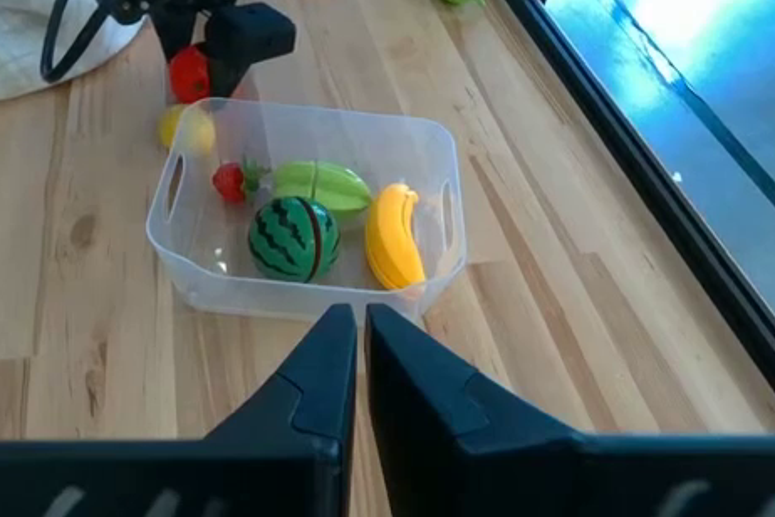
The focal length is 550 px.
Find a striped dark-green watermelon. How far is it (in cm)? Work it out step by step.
Pixel: (294, 234)
Opposite edges: (249, 239), (339, 239)
Span in the image = 339 − 249 = 90 px
True span ≈ 6.5 cm
Distance from the camera = focal length × true span / span in the image = 550 × 6.5 / 90 = 39.7 cm
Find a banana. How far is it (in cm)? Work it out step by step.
Pixel: (395, 259)
Opposite edges: (366, 238), (412, 235)
Span in the image = √((412 − 366)² + (238 − 235)²) = 46 px
True span ≈ 3.2 cm
Distance from the camera = focal length × true span / span in the image = 550 × 3.2 / 46 = 38.3 cm
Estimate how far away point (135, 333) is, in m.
0.375
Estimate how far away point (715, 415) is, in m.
0.367
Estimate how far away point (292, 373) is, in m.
0.075
